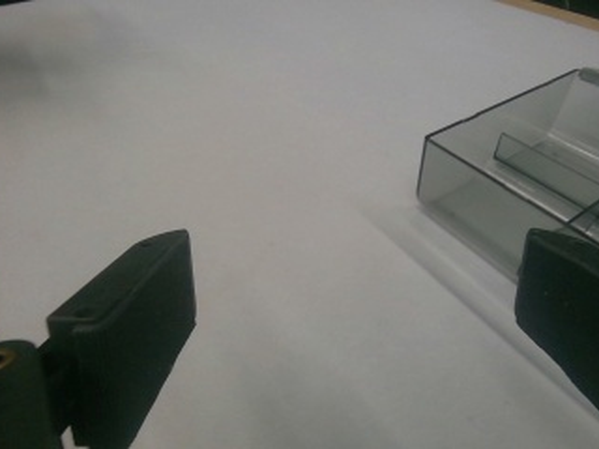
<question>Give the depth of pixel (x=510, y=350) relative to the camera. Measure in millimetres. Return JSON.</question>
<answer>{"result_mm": 153}</answer>
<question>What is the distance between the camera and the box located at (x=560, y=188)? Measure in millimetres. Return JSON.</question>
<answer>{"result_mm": 211}</answer>
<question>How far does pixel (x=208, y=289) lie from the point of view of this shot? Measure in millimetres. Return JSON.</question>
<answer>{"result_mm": 180}</answer>
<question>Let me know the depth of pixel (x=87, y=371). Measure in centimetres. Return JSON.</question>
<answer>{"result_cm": 6.0}</answer>
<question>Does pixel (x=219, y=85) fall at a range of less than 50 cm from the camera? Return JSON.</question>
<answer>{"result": true}</answer>
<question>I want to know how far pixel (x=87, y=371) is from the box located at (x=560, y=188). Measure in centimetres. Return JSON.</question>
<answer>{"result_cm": 23.1}</answer>
